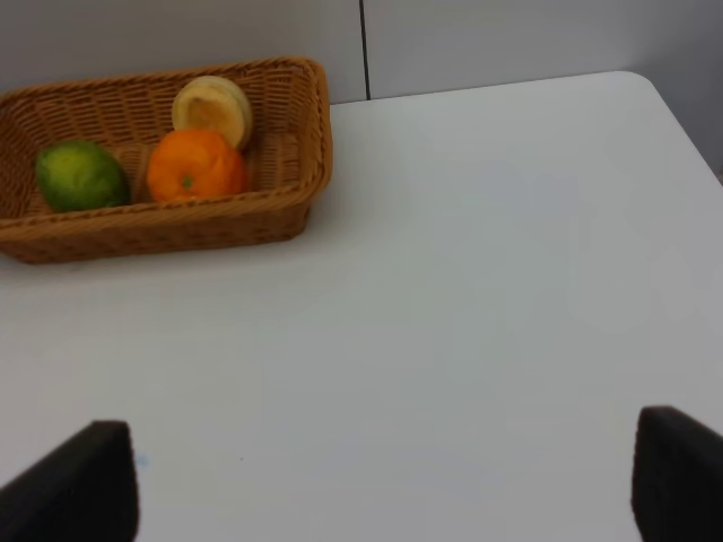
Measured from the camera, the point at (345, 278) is 50.3 cm away.
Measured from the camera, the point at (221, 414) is 43.2 cm away.
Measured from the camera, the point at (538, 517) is 36.9 cm away.
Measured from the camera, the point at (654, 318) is 45.2 cm away.
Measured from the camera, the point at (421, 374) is 43.8 cm away.
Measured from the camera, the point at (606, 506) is 37.0 cm away.
